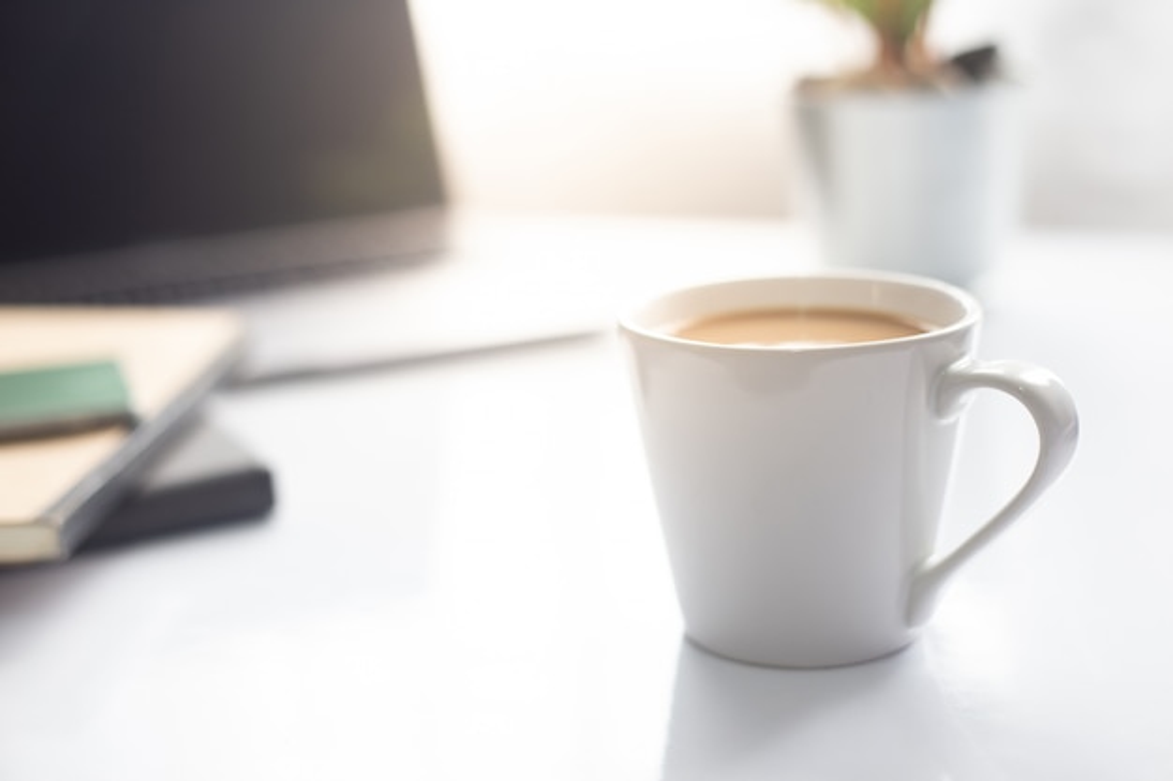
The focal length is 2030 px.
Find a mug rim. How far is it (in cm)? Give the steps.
Position in the image: (808, 278)
Endpoints: (617, 319), (977, 304)
Span in pixels = sqrt((977 - 617)^2 + (319 - 304)^2) = 360 px
Physical span: about 9.5 cm
Distance from the camera = focal length * physical span / span in pixels = 2030 * 9.5 / 360 = 53.6 cm
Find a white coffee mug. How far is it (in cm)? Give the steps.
Position in the image: (819, 463)
Endpoints: (681, 602), (977, 306)
Span in pixels = sqrt((977 - 681)^2 + (602 - 306)^2) = 419 px
Physical span: about 10.7 cm
Distance from the camera = focal length * physical span / span in pixels = 2030 * 10.7 / 419 = 51.8 cm
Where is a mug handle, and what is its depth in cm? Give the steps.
Position in the image: (1035, 486)
Endpoints: (922, 622), (1039, 368)
Span in pixels = sqrt((1039 - 922)^2 + (622 - 368)^2) = 280 px
Physical span: about 6.9 cm
Distance from the camera = focal length * physical span / span in pixels = 2030 * 6.9 / 280 = 50.0 cm
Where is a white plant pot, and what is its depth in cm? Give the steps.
Position in the image: (909, 176)
Endpoints: (799, 160), (1016, 195)
Span in pixels = sqrt((1016 - 799)^2 + (195 - 160)^2) = 220 px
Physical span: about 9.1 cm
Distance from the camera = focal length * physical span / span in pixels = 2030 * 9.1 / 220 = 84.0 cm
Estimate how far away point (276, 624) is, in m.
0.58
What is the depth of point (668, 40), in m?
1.16
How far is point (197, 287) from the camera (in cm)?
101.0
